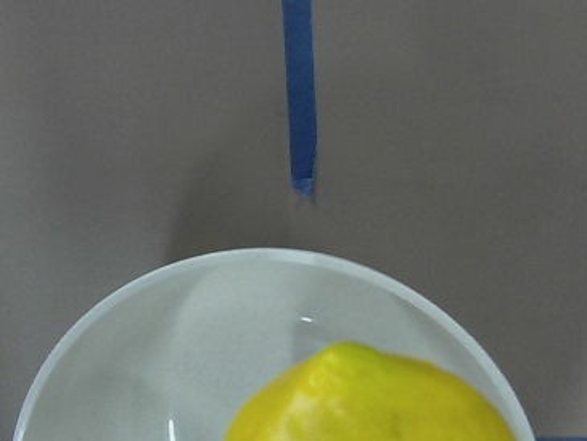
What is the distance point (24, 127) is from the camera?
0.275 m

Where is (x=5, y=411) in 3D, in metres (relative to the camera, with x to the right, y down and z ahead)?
(-0.112, 0.075, 0.294)

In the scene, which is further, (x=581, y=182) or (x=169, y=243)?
(x=169, y=243)

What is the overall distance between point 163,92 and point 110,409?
0.365ft

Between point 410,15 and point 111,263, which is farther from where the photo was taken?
point 111,263

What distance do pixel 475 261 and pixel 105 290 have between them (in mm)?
137

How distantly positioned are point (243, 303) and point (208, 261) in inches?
2.73

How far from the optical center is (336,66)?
25.9cm

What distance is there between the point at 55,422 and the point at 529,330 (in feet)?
0.533

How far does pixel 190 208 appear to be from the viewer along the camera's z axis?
0.895ft

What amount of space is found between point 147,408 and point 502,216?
5.68 inches

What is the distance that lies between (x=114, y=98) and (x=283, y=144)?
2.47 inches

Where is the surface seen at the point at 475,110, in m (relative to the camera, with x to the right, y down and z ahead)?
(0.062, -0.038, 0.256)

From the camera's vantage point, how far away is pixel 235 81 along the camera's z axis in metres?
0.264

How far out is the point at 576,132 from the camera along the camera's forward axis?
0.830ft

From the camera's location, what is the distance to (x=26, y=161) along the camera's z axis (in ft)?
0.909

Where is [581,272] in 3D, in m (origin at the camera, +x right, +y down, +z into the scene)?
(0.101, 0.018, 0.260)

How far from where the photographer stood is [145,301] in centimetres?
21.9

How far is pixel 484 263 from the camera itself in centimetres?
26.3

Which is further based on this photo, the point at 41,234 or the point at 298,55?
the point at 41,234

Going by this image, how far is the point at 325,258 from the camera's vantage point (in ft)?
0.639
